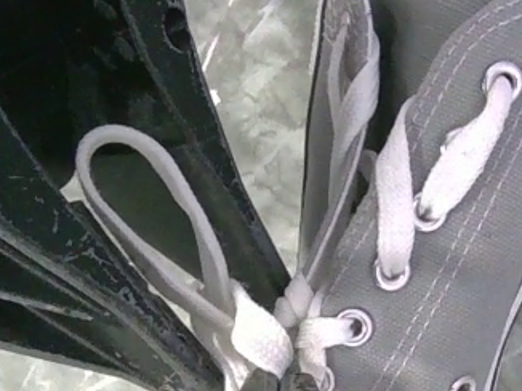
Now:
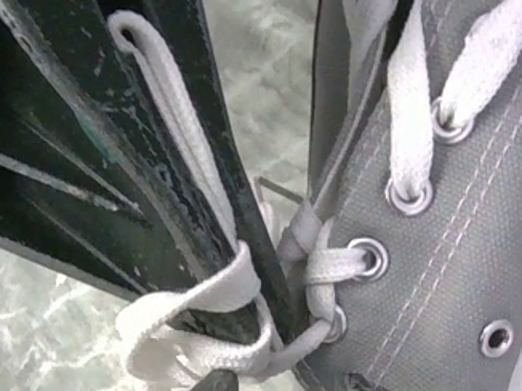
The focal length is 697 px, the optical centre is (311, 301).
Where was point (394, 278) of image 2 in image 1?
[377, 343]
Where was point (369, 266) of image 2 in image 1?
[355, 333]
